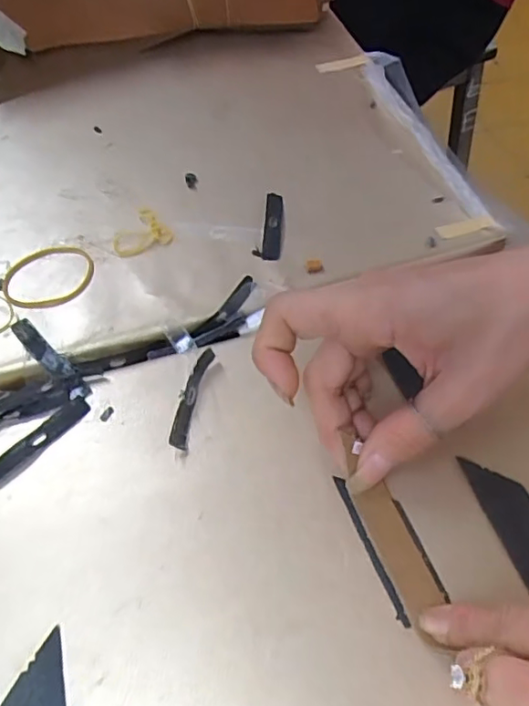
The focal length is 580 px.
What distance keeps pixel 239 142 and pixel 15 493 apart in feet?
0.840

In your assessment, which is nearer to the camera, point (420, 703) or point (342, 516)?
point (420, 703)

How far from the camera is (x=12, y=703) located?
22.0 cm

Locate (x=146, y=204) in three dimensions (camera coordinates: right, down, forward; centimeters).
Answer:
(-7.1, -9.0, 35.3)

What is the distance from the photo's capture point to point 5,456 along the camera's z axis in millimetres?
272

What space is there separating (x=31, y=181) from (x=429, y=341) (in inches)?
10.89

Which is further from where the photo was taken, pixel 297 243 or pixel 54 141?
pixel 54 141

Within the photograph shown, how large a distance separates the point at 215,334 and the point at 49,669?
162 mm

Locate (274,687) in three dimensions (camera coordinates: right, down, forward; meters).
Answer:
(0.004, 0.124, 0.222)

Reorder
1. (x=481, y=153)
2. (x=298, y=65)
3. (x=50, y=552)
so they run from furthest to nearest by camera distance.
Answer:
(x=481, y=153)
(x=298, y=65)
(x=50, y=552)

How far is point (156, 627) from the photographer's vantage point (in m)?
0.234

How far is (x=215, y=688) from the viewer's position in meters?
0.222

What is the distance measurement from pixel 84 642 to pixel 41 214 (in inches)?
9.35

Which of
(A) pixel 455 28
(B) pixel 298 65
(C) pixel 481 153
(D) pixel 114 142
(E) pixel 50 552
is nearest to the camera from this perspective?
(E) pixel 50 552

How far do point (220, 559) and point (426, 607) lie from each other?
85 mm

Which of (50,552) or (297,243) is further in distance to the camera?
(297,243)

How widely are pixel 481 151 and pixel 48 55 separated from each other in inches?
49.97

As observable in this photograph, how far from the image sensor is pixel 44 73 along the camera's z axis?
419 millimetres

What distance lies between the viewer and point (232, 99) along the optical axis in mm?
414

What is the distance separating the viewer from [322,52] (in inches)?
17.46

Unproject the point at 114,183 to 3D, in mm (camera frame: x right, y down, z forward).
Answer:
(-94, -107, 367)

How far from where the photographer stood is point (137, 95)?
1.359 feet

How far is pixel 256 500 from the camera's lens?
26.2 cm
